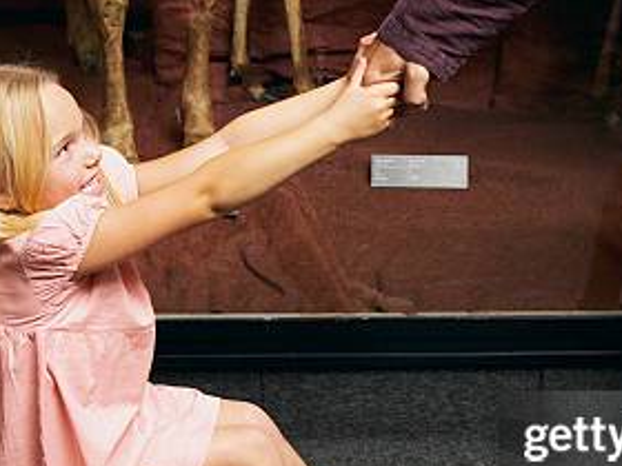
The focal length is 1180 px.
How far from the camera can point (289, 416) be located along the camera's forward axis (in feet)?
8.42

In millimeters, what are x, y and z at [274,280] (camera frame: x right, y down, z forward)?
(-77, 102, 2507)

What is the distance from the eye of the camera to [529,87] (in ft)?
8.02

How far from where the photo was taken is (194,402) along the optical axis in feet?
5.96

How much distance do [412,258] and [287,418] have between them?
1.48 feet

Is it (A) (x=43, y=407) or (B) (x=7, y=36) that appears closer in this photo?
(A) (x=43, y=407)

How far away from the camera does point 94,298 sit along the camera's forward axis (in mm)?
1728

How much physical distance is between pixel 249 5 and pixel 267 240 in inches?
19.1

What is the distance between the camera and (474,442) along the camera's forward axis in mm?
2545

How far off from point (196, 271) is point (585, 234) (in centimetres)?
84

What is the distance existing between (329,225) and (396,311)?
0.76 feet

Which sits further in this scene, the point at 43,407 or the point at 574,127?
the point at 574,127

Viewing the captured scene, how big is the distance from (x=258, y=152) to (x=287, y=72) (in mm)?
874

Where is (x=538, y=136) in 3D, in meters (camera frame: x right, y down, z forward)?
(0.48, -0.20, 2.47)

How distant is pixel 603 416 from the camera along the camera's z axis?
2.53 m

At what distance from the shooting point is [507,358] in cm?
250

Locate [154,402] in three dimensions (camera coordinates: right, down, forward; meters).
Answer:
(-0.24, 0.26, 1.81)

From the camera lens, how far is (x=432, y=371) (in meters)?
2.53

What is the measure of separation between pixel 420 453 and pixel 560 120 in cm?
77

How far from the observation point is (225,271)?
2507mm
